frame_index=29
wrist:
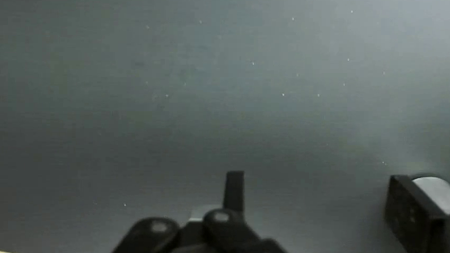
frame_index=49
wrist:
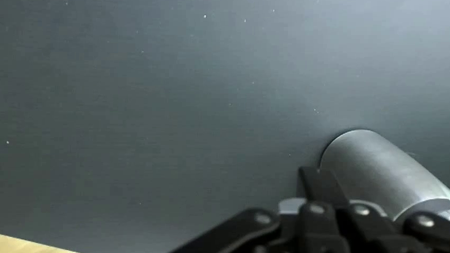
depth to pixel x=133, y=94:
46.9 centimeters.
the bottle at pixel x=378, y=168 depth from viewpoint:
36.0 centimeters.
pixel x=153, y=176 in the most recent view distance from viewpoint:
49.2 centimeters.
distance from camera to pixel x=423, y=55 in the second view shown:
45.6 centimeters.
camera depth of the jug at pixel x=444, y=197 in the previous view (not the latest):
46.8 centimeters.
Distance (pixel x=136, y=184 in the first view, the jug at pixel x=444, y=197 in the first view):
41.1 centimeters.
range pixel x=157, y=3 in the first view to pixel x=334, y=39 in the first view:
21.7 centimeters.
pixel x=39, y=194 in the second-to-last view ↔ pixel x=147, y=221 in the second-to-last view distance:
52.8 centimeters.
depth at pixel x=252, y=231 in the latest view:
11.1 centimeters.
